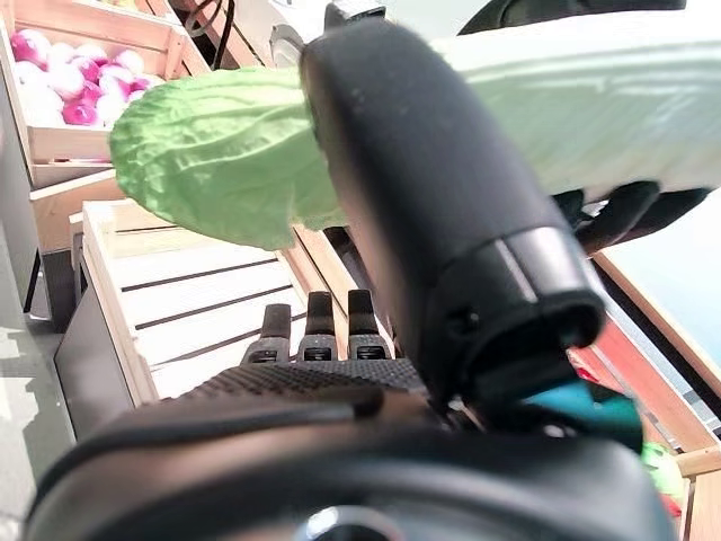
| camera-to-point at column 610, row 275 distance | 78.3 cm |
| the point at column 118, row 104 distance from lens | 73.7 cm |
| the point at column 118, row 104 to the point at column 610, row 275 dist | 115.5 cm |
